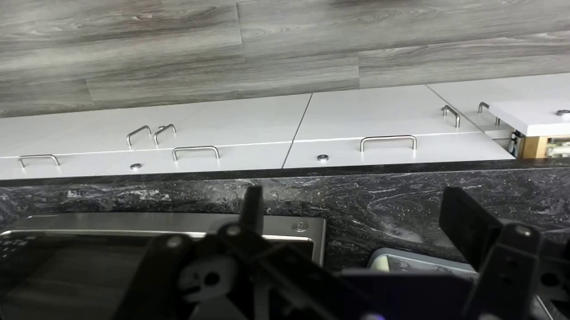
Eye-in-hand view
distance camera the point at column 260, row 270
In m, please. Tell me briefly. Looks like 0.09m.
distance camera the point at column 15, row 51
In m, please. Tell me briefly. Looks like 1.62m.
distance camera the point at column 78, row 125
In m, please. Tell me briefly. Looks like 1.25m.
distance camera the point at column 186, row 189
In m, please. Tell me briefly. Looks like 0.65m.
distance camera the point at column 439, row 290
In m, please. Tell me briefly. Looks like 0.09m.
